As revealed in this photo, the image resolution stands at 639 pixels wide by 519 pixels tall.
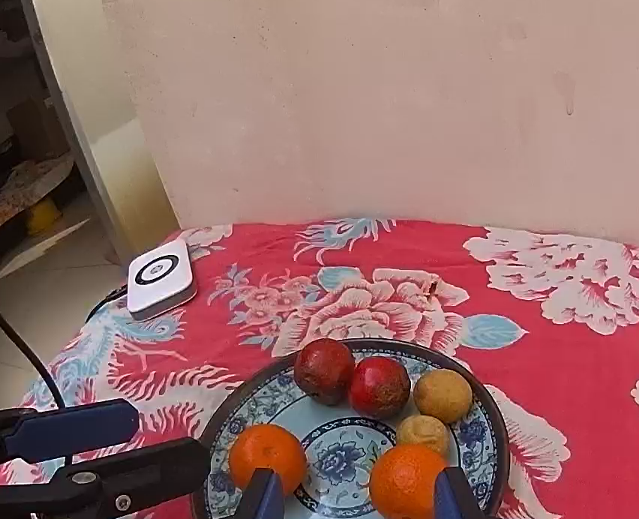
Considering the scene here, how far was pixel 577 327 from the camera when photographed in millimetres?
242

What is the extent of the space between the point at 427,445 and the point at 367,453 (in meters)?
0.035

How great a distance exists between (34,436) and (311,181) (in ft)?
0.977

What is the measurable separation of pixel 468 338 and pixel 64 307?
177.8 cm

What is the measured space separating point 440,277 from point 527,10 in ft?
0.652

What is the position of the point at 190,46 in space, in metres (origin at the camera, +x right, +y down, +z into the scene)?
(-0.111, -0.188, 0.358)

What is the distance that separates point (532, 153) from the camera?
30.6cm

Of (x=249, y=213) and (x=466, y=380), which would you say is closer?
(x=466, y=380)

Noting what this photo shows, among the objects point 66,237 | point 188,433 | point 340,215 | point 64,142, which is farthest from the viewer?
point 64,142

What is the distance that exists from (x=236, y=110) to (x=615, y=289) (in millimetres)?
323

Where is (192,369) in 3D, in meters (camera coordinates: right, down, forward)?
(-0.080, 0.066, 0.276)

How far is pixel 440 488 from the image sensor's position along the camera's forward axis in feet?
0.327

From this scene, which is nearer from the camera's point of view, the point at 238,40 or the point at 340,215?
the point at 238,40

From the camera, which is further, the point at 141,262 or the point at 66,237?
the point at 66,237

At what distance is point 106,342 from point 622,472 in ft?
1.181

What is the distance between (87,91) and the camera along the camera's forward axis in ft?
4.207

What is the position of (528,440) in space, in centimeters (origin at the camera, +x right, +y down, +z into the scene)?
(9.8, 8.1, 18.7)

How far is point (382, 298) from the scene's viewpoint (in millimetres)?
302

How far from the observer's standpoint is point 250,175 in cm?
41.2

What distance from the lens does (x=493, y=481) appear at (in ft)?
0.534

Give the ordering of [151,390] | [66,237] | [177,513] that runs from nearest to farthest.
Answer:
[177,513] → [151,390] → [66,237]

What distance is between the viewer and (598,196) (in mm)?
298

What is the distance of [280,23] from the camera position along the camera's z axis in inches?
12.75
